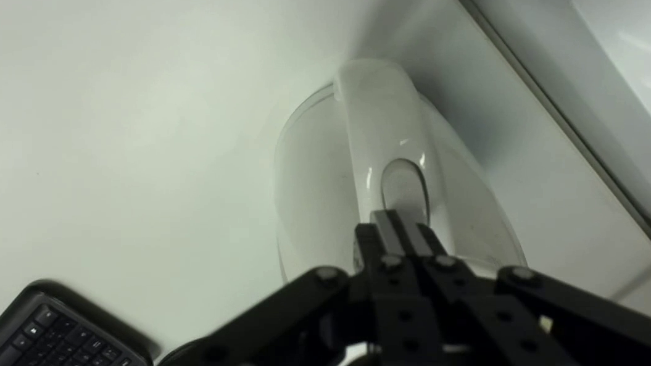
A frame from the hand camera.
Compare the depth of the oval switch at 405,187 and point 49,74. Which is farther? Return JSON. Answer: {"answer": "point 49,74"}
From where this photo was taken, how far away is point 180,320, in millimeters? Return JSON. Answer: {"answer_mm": 487}
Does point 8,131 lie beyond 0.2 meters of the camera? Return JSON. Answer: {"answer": true}
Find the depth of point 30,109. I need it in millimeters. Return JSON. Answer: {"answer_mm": 382}
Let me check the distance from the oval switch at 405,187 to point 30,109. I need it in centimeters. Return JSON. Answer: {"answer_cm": 35.7}
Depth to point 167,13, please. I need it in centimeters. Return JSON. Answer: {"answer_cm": 35.5}
